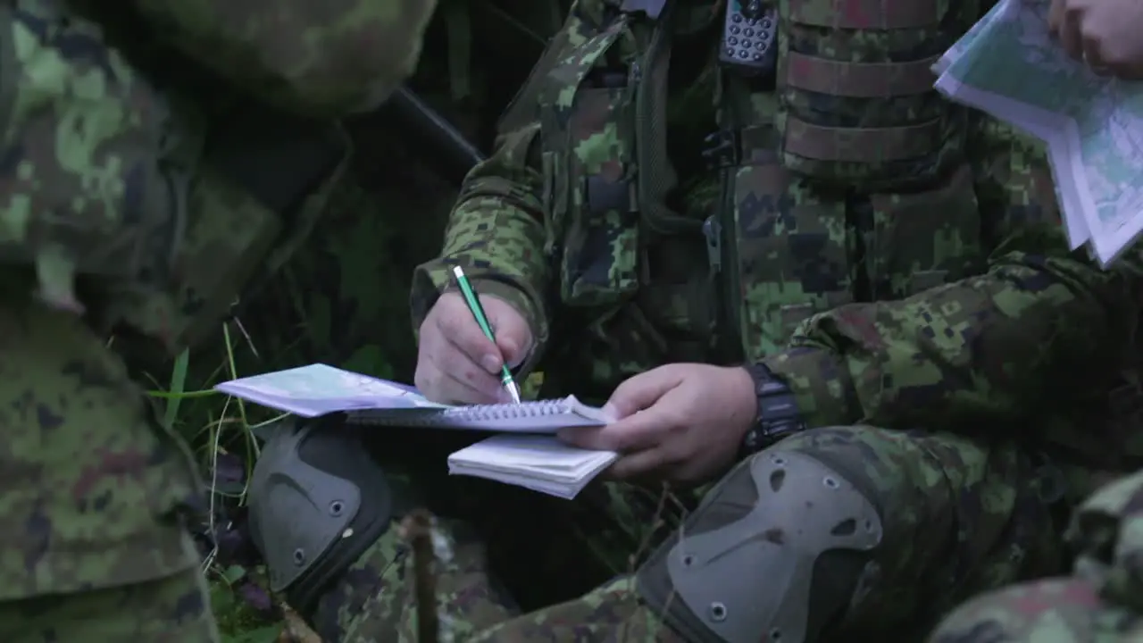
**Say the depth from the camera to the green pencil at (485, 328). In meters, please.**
Roughly 2.084 meters

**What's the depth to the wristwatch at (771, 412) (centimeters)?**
Roughly 205.5 centimeters

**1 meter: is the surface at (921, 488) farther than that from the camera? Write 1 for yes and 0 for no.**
1

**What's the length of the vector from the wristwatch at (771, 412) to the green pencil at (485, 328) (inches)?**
Roughly 10.8 inches

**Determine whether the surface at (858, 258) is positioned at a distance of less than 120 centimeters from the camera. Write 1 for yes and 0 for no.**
0

